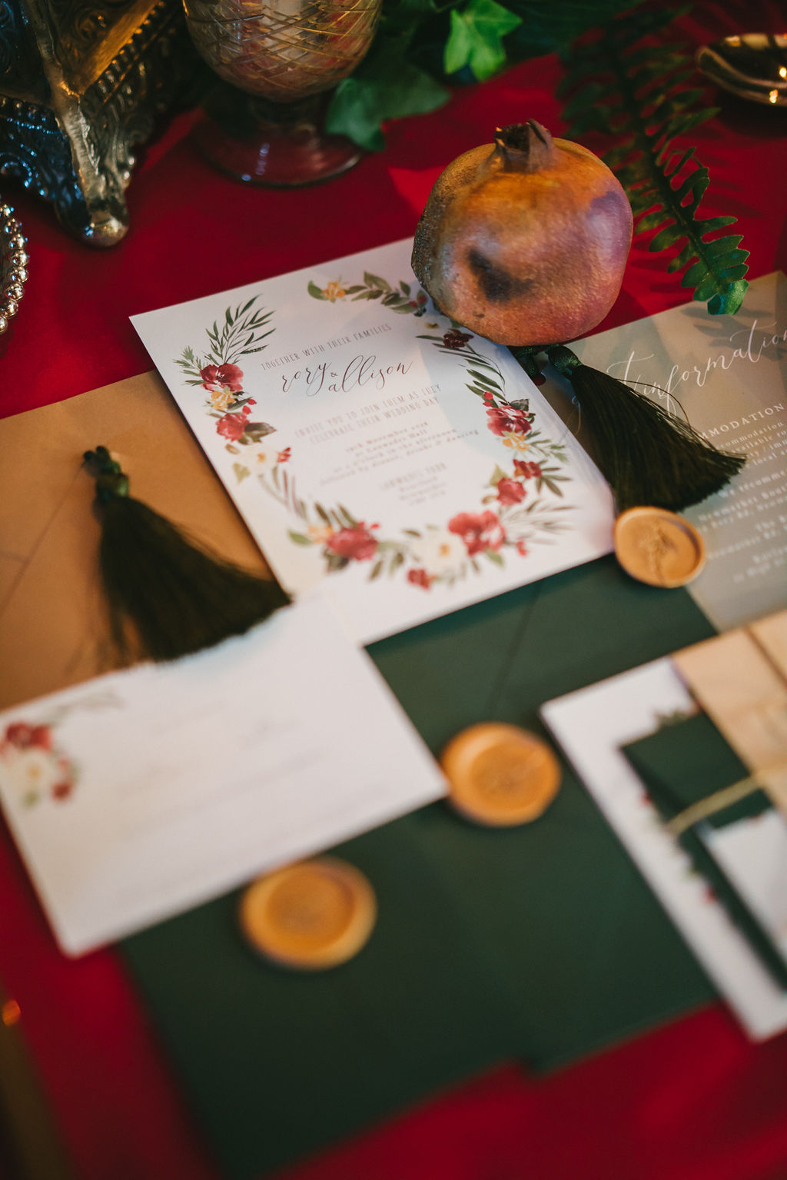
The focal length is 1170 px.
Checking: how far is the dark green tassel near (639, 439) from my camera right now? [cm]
39.1
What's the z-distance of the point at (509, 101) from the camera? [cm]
50.7
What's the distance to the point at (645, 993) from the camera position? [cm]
31.2
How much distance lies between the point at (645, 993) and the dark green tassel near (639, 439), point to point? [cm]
17.7
